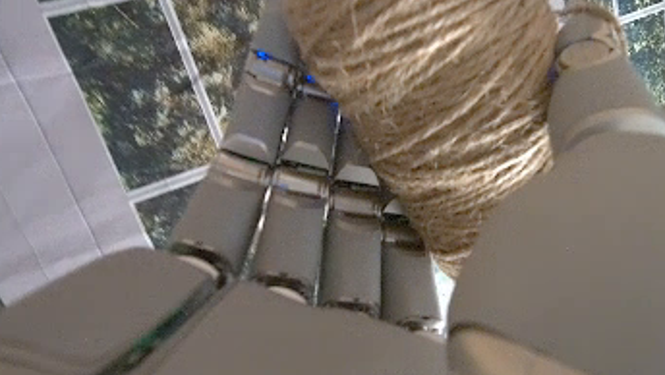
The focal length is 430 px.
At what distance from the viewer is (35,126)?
0.540 metres

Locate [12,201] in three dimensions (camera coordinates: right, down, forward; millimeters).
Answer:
(-340, 17, 543)

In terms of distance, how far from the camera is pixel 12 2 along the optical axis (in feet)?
1.711

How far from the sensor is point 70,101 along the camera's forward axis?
0.544 meters

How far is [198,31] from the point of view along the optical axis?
1.847ft

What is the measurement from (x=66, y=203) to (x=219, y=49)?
0.239 meters

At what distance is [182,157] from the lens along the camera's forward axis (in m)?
0.574

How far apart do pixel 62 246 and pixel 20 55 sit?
195 millimetres

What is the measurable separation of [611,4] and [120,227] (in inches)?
33.95

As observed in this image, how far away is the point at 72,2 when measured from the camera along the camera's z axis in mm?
534

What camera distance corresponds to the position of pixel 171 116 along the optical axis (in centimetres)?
56.6

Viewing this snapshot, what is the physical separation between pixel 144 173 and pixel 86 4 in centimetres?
17.7

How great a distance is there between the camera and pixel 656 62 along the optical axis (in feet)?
2.521

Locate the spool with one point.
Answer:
[433, 57]

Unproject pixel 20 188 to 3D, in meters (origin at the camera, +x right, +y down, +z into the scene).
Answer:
(-0.332, 0.003, 0.544)
